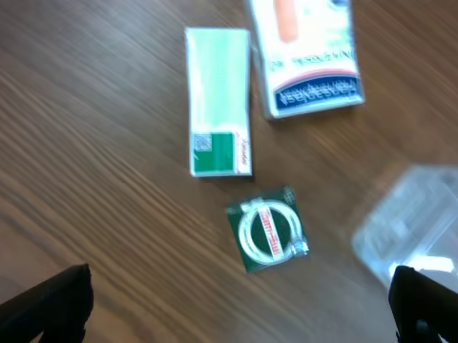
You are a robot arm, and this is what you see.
- Relative move from jaws to the green-and-white box at <218, 46>, in millimeters? A rough figure will do.
- 21 mm to the left, 54 mm up, 201 mm forward
- Is the small dark green Zam-Buk box at <264, 217> at a distance of less than 70 mm from the tips of the gripper fingers? Write 1 for yes and 0 for no.
- 0
